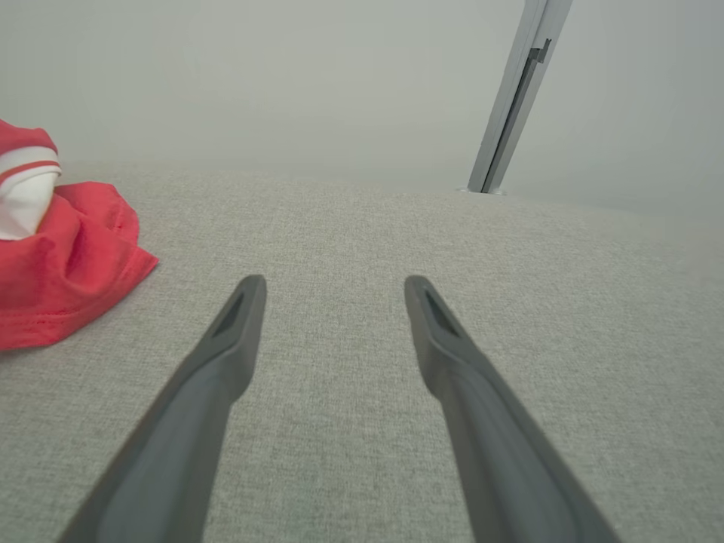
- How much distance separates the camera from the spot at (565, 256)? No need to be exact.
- Roughly 31 cm.
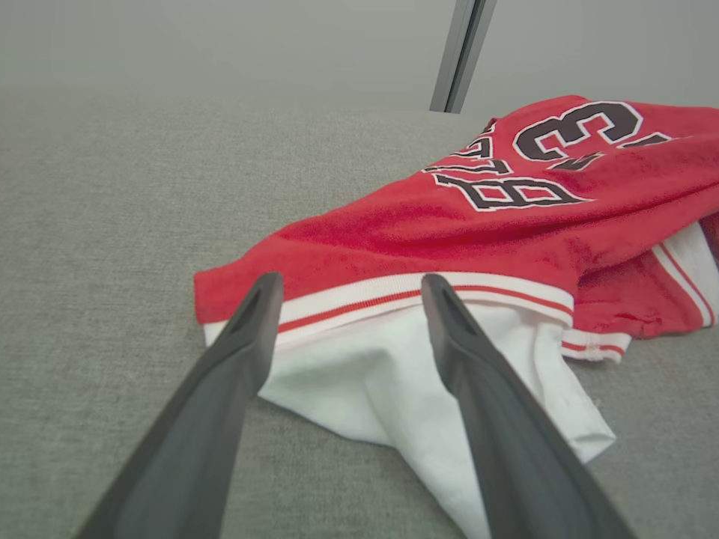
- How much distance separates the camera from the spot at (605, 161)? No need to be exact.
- Roughly 21 cm.
